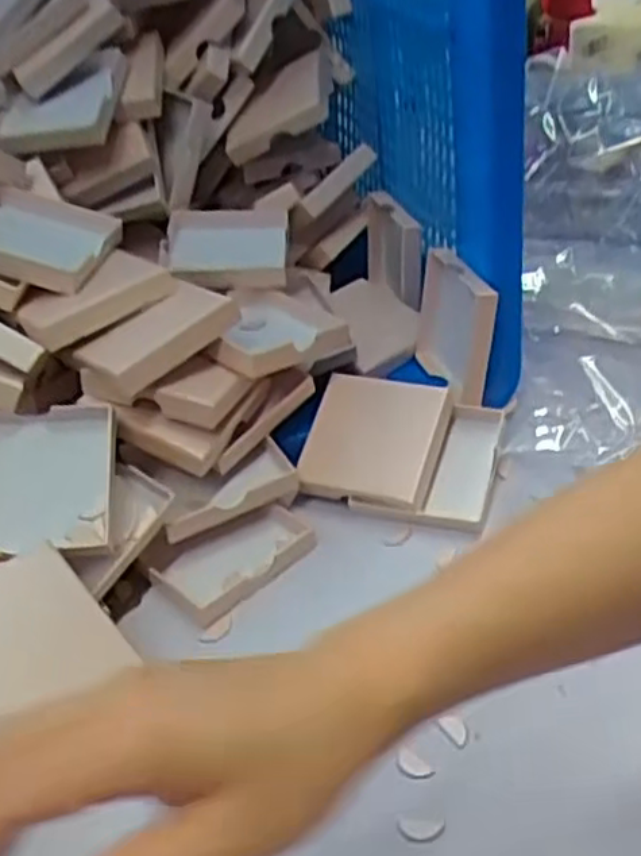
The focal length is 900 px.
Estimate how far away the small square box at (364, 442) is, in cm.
53.4
